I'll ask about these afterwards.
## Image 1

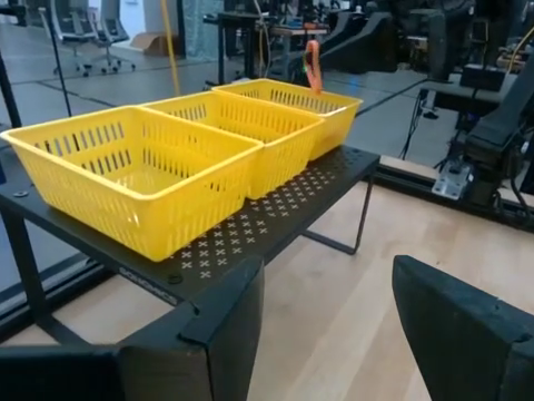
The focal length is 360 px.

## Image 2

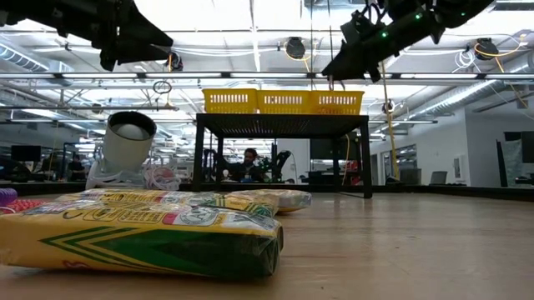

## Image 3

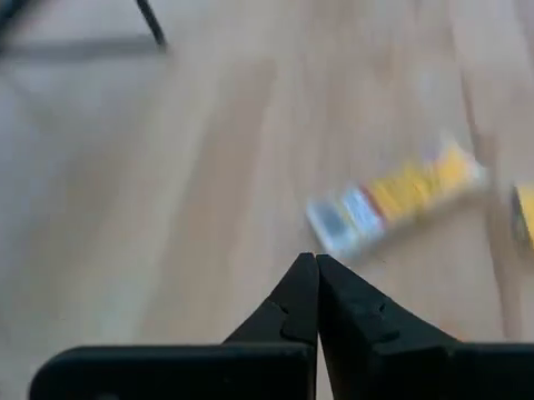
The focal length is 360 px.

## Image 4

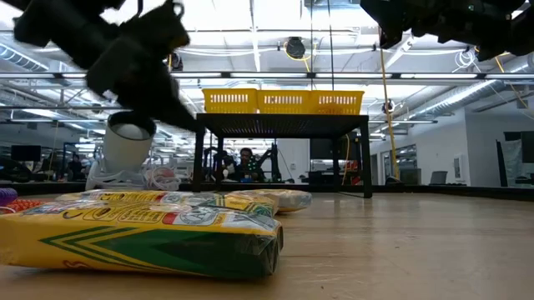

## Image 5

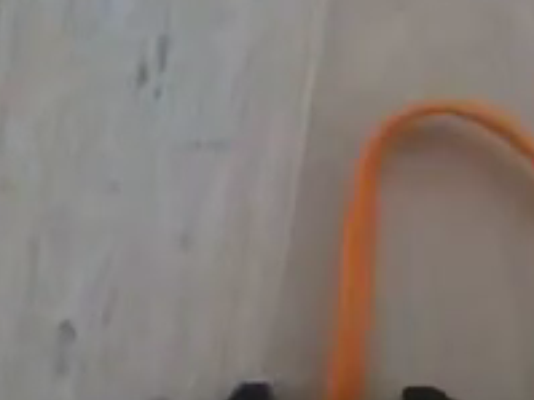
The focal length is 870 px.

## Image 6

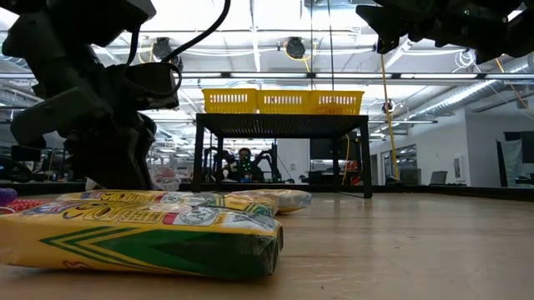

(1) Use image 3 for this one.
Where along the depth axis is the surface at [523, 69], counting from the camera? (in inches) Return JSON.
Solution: {"answer_in": 9.7}
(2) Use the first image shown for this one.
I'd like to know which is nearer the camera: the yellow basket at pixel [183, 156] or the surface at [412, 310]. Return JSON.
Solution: {"answer": "surface at [412, 310]"}
